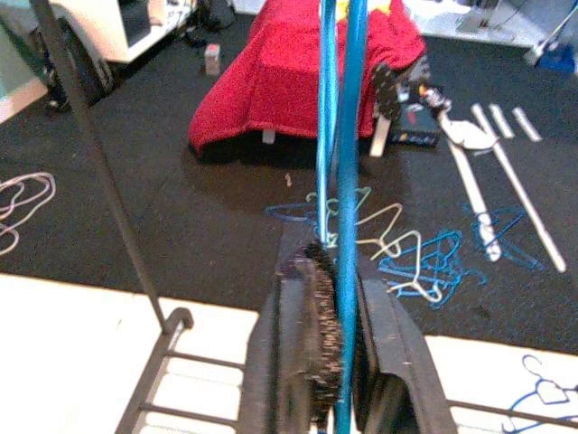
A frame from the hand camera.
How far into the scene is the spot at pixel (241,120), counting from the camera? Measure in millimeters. That's 1250 mm.
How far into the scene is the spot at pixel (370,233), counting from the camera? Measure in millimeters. That's 1163 mm.
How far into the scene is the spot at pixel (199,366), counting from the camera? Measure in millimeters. That's 831 mm.
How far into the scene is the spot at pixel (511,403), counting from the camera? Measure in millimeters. That's 820 mm.
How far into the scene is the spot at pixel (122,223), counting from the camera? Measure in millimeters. That's 541 mm.
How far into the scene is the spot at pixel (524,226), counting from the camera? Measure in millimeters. That's 1245 mm.
